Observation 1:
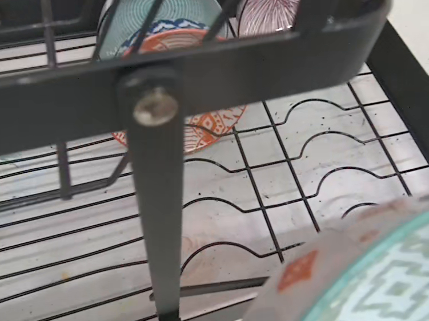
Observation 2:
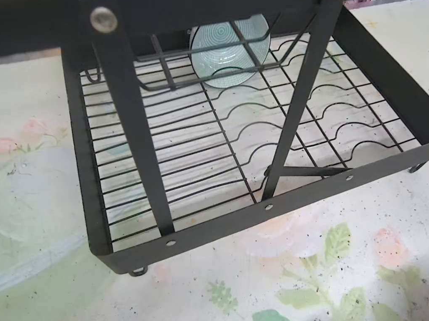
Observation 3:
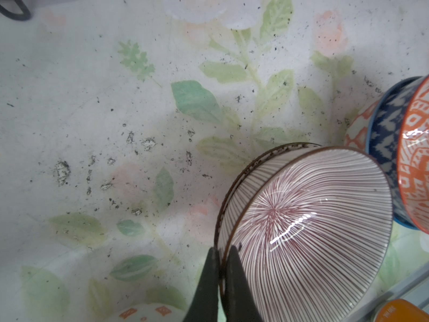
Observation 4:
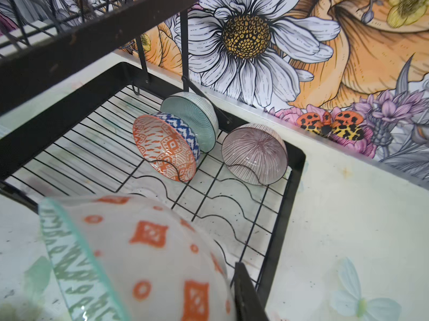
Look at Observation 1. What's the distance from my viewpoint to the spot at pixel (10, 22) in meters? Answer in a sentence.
The z-distance from the camera to the spot at pixel (10, 22) is 0.351m.
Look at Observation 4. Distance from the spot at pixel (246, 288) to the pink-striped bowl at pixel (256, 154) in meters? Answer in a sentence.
The pink-striped bowl at pixel (256, 154) and the spot at pixel (246, 288) are 0.292m apart.
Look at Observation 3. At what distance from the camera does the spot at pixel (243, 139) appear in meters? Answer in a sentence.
The distance from the camera to the spot at pixel (243, 139) is 0.174m.
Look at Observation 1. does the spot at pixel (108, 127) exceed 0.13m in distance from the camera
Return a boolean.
false
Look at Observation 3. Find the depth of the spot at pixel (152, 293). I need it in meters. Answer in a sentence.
The camera is separated from the spot at pixel (152, 293) by 0.166m.
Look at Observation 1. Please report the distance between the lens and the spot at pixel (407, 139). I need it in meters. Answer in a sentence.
The range from the camera to the spot at pixel (407, 139) is 0.359m.
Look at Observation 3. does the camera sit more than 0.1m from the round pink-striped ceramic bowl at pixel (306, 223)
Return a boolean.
true
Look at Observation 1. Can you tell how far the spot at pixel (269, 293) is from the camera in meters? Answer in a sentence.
Judging by eye, the spot at pixel (269, 293) is 0.082m from the camera.
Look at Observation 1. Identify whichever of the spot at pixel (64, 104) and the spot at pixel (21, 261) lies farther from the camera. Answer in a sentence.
Looking at the spot at pixel (64, 104) and the spot at pixel (21, 261), the one further back is the spot at pixel (21, 261).
